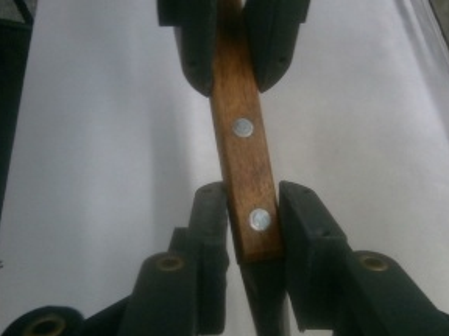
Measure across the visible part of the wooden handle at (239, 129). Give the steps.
Physical size ≈ 1.2 cm
Opposite edges: (215, 134), (263, 126)
Size in the image = √((263 - 215)² + (134 - 126)²) = 49 px
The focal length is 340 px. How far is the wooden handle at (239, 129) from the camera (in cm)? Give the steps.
Depth = focal length × physical size / size in the image = 340 × 1.2 / 49 = 8.3 cm
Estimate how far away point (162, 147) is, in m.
0.147
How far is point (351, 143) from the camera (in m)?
0.171
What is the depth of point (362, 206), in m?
0.160
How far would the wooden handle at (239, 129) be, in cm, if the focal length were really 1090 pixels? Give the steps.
Depth = focal length × physical size / size in the image = 1090 × 1.2 / 49 = 26.7 cm
